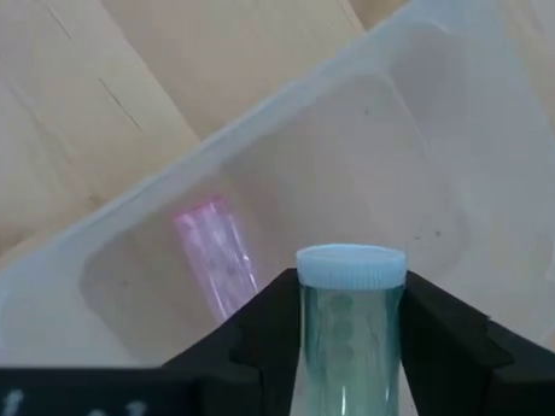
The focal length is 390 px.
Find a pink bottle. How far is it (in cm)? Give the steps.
Position in the image: (216, 256)
Opposite edges: (192, 270), (245, 247)
Size in the image = sqrt((245 - 192)^2 + (270 - 247)^2) = 58 px
True size: about 2.5 cm
Depth = focal length * true size / size in the image = 390 * 2.5 / 58 = 16.8 cm
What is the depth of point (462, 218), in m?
0.203
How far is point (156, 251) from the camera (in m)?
0.165
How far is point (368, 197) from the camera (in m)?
0.189
